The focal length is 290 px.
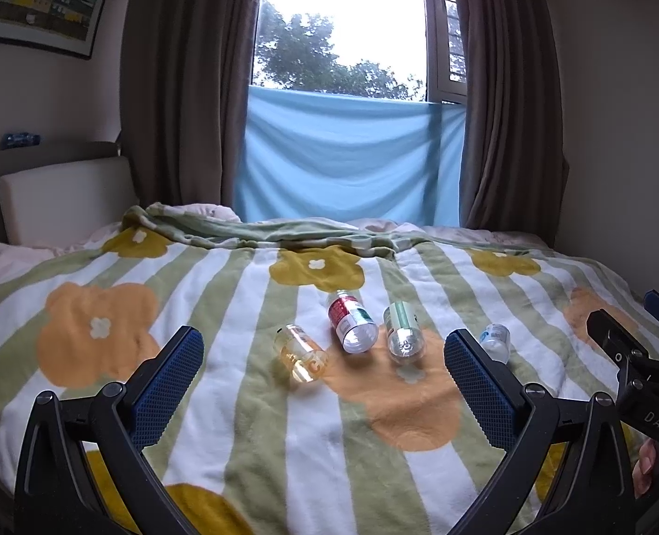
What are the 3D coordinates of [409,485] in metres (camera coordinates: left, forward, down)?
(-0.087, 0.239, 0.241)

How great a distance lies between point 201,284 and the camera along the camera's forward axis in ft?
1.97

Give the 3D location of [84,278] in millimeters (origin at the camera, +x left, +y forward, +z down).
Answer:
(529, 457, 35)

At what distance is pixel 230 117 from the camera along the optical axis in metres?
0.97

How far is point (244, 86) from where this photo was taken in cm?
94.5

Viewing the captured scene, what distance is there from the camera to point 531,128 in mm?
988

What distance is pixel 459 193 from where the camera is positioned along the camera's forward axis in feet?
4.08

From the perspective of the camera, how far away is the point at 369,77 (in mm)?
1119

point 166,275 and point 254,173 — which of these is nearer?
point 166,275

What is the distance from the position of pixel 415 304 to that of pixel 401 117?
3.125 ft

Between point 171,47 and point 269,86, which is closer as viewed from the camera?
point 171,47

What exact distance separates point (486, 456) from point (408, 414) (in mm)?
125

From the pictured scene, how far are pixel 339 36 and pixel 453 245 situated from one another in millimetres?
1075

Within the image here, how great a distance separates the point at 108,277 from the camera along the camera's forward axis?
0.49 meters

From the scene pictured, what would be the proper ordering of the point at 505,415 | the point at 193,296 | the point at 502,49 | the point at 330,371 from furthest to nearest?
the point at 502,49
the point at 193,296
the point at 330,371
the point at 505,415

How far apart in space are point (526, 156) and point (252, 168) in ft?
4.24

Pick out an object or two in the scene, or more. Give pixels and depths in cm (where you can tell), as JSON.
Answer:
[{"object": "flowered blanket", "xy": [232, 428], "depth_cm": 30.7}, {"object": "white headboard cushion", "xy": [64, 199]}]

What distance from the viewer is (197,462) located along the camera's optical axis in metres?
0.25
